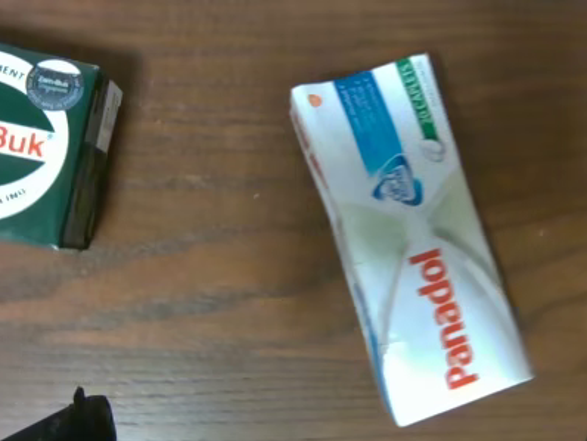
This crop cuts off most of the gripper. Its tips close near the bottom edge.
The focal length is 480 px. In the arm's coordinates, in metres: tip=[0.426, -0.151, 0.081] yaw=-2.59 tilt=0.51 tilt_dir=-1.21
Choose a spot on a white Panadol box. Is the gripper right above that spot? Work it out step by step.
White Panadol box: pixel (369, 117)
Where the gripper would land: (324, 369)
Offset right in the picture ~ 0.013 m
Offset up in the picture ~ 0.090 m
Picture right, in the arm's axes = (cos(yaw), sin(yaw)) = (cos(-2.59), sin(-2.59)) = (-0.852, -0.524)
Picture up, in the arm's axes = (-sin(yaw), cos(yaw)) = (0.524, -0.852)
Move = offset right * picture right + offset up * picture up = 0.013 * (-0.852, -0.524) + 0.090 * (0.524, -0.852) = (0.036, -0.083) m
Goal = tip + move = (0.426, -0.151) + (0.036, -0.083) = (0.462, -0.234) m
Distance to move = sqrt(0.036**2 + (-0.083)**2) = 0.090 m
Lined up (within 0.02 m)? 0.090 >= 0.02, so no
